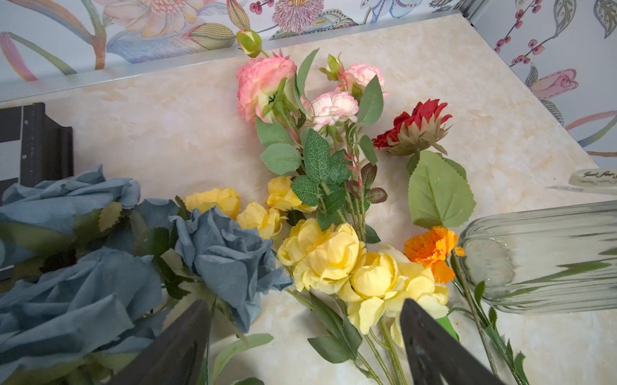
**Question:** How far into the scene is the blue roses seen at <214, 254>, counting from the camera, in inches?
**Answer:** The camera sees the blue roses seen at <214, 254> at a depth of 5.4 inches.

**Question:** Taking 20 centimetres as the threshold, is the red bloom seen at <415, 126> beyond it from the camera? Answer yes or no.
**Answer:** yes

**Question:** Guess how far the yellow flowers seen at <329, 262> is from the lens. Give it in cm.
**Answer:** Measured from the camera, the yellow flowers seen at <329, 262> is 17.7 centimetres away.

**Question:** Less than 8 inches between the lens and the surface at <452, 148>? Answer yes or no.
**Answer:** no

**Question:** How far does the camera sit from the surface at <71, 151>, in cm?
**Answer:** The distance from the camera to the surface at <71, 151> is 22.9 centimetres.

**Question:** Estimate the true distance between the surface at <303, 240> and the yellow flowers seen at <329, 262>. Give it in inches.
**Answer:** The 3D distance between the surface at <303, 240> and the yellow flowers seen at <329, 262> comes to 1.3 inches.

